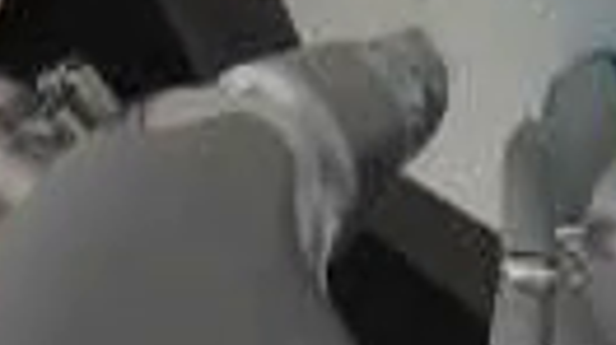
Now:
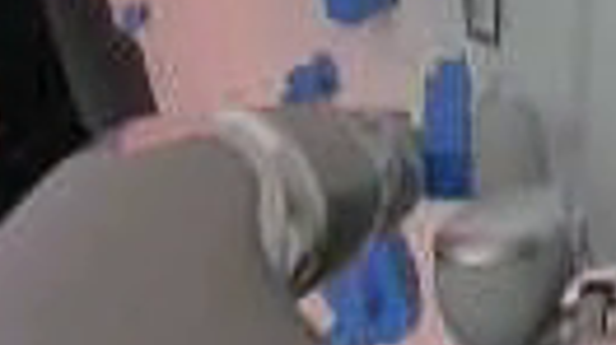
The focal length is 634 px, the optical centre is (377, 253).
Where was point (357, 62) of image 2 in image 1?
out of view
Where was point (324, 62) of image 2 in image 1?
out of view
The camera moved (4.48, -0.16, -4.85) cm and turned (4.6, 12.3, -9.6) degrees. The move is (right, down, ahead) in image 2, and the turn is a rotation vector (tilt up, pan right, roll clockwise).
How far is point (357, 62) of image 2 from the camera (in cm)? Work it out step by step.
Match in image 1: out of view, so can't triangulate
Estimated depth ~ 21.0 cm
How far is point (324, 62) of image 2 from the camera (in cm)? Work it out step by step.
Match in image 1: out of view, so can't triangulate
Estimated depth ~ 22.2 cm
